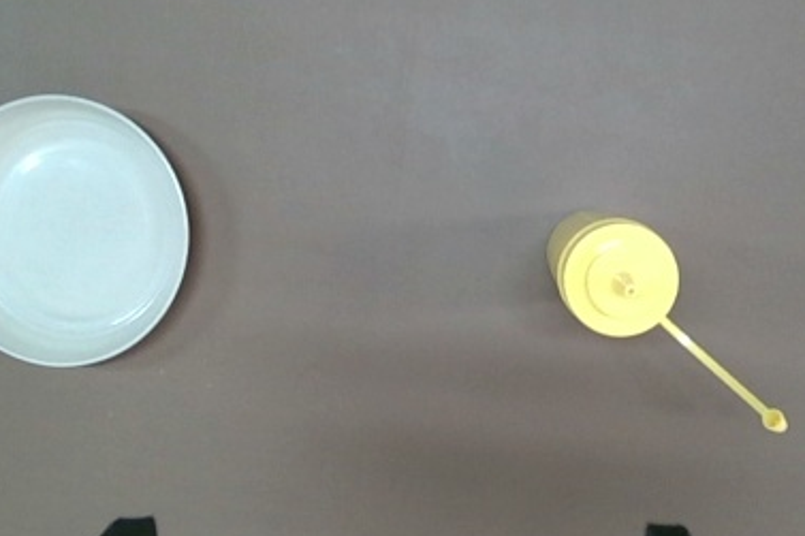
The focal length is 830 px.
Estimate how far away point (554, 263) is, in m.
0.54
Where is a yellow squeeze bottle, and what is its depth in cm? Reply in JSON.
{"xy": [611, 274], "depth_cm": 43.0}
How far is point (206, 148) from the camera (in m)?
0.61
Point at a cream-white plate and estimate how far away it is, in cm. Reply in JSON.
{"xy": [58, 233], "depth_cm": 61.7}
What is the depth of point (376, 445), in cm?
62.2
